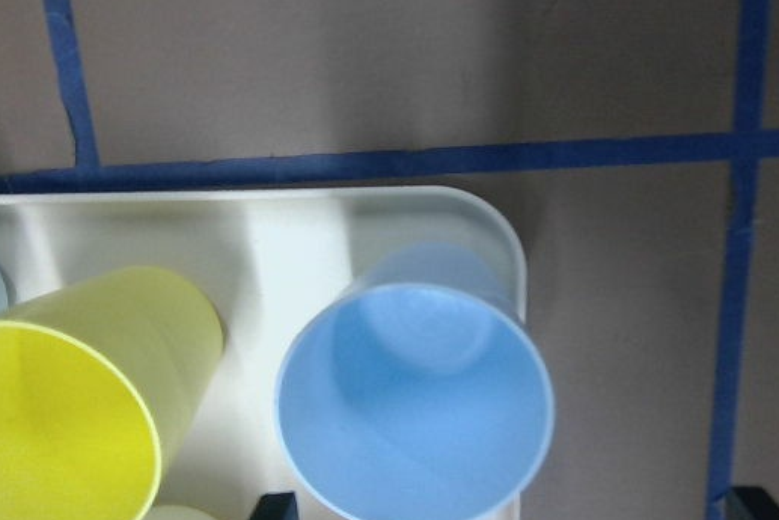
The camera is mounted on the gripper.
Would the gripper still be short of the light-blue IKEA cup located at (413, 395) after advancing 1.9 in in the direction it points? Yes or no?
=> yes
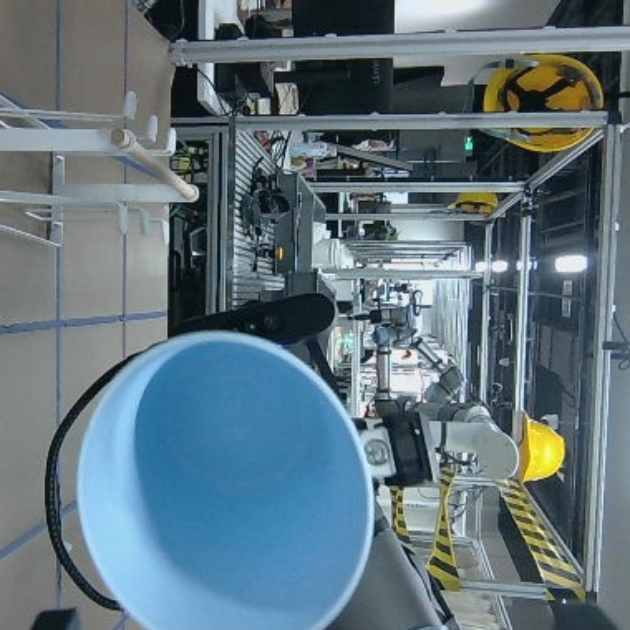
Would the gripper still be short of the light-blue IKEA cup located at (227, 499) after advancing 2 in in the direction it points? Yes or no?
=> yes
